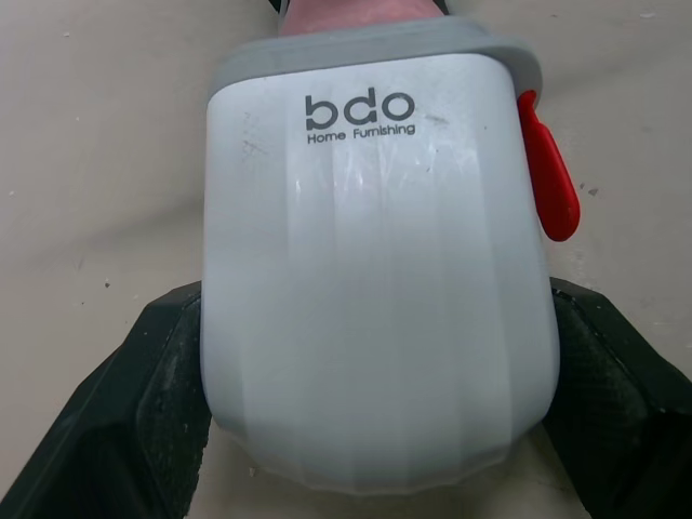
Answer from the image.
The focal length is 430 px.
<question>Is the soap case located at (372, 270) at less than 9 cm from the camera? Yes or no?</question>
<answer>yes</answer>
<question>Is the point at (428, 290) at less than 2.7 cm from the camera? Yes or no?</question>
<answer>no</answer>
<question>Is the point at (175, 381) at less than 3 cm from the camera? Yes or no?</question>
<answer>no</answer>
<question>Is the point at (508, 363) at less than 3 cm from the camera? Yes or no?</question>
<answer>no</answer>
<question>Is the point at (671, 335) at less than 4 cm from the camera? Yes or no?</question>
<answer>no</answer>
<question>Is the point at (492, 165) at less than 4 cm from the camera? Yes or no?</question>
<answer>no</answer>
